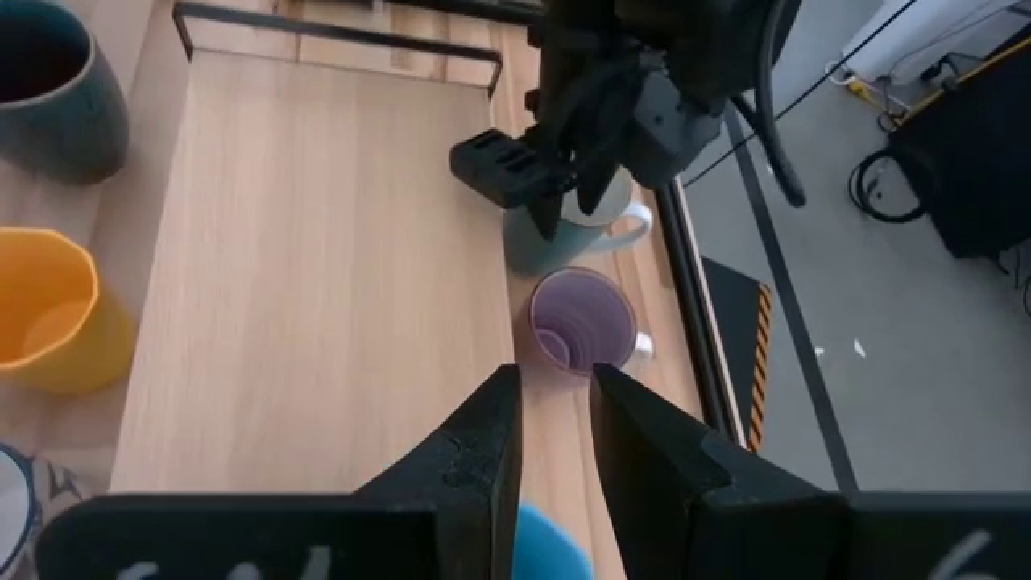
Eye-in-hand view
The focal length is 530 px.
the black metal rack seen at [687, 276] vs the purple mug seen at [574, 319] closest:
The purple mug
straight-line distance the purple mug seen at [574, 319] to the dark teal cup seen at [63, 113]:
39.2cm
